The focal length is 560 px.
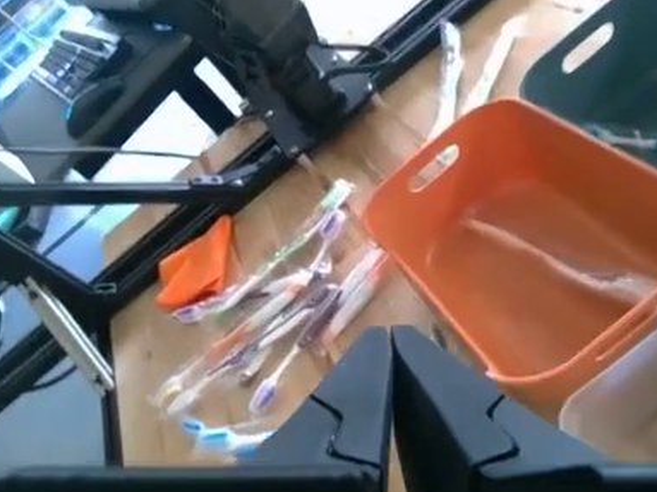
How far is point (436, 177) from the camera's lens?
432mm

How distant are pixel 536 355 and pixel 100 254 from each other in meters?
0.60

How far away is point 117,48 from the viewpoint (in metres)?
1.01

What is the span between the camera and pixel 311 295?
19.37 inches

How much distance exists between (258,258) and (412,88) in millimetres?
250

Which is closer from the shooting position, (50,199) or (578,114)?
(578,114)

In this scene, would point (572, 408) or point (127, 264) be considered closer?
point (572, 408)

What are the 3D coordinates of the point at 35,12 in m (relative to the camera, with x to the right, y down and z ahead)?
(-1.636, -1.303, 3.138)

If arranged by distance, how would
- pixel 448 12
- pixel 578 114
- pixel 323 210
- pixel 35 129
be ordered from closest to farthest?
pixel 578 114, pixel 323 210, pixel 448 12, pixel 35 129

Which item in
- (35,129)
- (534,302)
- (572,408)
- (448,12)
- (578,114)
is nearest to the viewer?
(572,408)

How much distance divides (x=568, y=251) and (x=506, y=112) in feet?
0.36

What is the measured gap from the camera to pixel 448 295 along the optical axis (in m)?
0.42

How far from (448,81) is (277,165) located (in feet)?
0.70

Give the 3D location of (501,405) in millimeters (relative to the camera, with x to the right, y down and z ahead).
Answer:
(22, 20, 70)

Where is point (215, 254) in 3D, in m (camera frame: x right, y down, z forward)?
(-0.122, 0.009, 0.606)

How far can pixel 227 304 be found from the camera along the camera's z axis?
0.55 m

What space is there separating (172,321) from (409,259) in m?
0.29

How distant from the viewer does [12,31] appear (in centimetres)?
315.2

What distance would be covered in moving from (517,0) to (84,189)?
503 millimetres

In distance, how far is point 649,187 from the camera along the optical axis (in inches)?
12.19

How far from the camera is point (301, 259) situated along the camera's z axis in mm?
538

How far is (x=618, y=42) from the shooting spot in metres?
0.41

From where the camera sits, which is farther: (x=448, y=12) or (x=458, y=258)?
(x=448, y=12)
